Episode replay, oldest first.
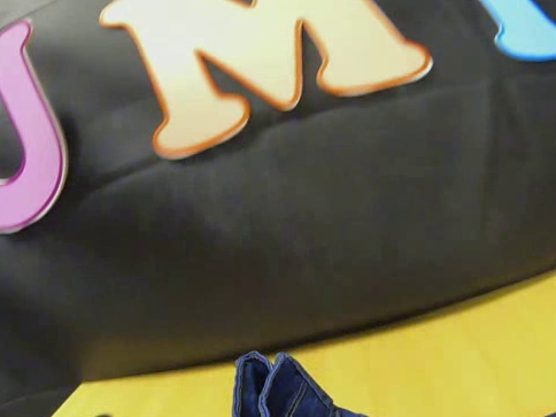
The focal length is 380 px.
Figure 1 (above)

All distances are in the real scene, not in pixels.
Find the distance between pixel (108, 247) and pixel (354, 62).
about 0.483 metres
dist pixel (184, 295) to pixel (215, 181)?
about 0.209 metres
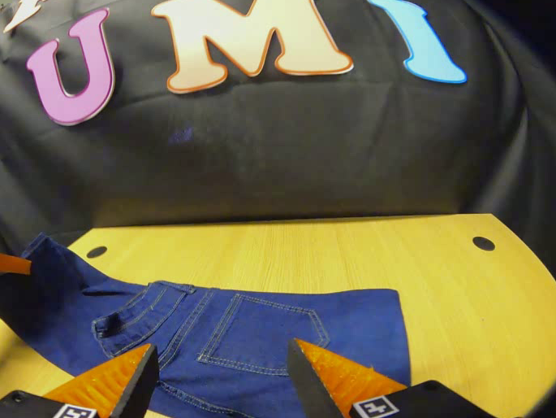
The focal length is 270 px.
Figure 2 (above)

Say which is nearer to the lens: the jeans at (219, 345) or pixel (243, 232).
the jeans at (219, 345)
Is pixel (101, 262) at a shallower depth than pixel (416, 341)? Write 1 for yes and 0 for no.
0
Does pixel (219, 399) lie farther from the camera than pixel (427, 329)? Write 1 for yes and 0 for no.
0
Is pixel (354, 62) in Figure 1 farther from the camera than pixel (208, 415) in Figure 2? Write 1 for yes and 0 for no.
1
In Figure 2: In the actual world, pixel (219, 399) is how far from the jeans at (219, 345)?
about 0.071 metres
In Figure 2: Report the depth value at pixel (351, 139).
about 0.497 metres
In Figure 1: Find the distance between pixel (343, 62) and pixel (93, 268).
about 0.524 metres
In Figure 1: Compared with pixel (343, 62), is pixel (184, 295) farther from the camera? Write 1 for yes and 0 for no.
1
